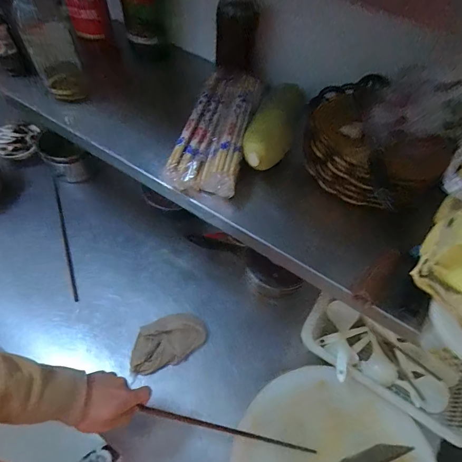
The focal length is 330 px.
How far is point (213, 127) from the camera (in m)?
0.480
